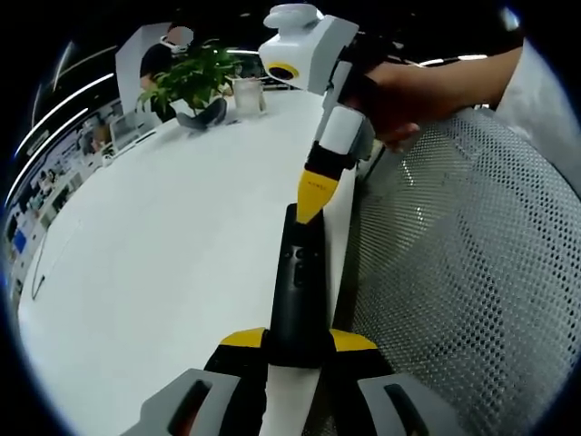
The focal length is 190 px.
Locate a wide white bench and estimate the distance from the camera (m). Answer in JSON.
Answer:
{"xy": [163, 236], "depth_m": 0.190}

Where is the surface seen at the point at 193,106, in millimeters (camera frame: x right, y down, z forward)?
(-363, -430, 473)

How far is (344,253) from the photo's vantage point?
17.2 cm

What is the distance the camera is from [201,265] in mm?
164

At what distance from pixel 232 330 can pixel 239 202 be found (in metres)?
0.152

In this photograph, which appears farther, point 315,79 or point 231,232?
point 231,232

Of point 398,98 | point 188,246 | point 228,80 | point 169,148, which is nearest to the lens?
point 398,98

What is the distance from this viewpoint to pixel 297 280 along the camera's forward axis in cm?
12.7

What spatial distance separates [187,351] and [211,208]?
0.167 metres

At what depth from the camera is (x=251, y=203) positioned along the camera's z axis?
22.4 cm

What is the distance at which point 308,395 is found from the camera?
93mm

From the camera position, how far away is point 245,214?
211 mm

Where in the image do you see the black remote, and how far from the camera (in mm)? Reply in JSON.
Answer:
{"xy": [300, 282], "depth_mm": 126}

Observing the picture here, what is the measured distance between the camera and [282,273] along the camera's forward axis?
13.8 centimetres

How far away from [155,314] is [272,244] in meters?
0.134

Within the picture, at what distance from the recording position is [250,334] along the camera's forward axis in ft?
0.299

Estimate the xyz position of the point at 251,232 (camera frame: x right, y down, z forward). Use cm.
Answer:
(-5.0, 0.0, 19.2)

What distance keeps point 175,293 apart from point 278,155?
0.264 meters

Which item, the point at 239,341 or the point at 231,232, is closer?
the point at 239,341
